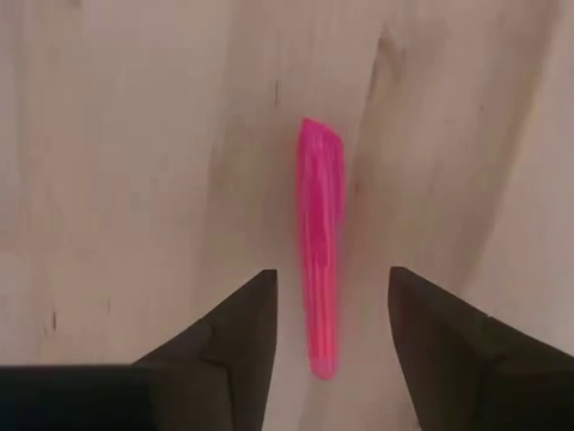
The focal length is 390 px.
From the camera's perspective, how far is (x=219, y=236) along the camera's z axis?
0.136 metres

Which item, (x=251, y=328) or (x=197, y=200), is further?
(x=197, y=200)

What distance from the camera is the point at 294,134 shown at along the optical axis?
127 mm

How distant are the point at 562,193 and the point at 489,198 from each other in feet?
0.077

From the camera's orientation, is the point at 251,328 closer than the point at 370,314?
Yes

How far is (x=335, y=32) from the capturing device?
0.120 metres

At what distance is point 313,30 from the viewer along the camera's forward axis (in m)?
0.121

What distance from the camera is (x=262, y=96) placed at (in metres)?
0.126

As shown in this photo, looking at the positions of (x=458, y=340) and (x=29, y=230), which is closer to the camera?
(x=458, y=340)

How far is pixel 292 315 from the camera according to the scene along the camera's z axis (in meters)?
0.139

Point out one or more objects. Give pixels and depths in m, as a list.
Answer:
- pink marker (321, 240): 0.124 m

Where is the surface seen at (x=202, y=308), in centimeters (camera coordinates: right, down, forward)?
(-3.1, 3.4, 14.2)

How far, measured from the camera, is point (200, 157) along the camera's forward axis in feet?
0.431

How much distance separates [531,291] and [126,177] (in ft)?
0.478

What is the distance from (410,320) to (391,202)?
50 millimetres

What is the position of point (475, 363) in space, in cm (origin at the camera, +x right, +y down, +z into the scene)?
(3.1, 2.4, 6.3)

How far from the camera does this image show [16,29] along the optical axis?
128 mm

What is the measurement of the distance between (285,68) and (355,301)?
8.2cm
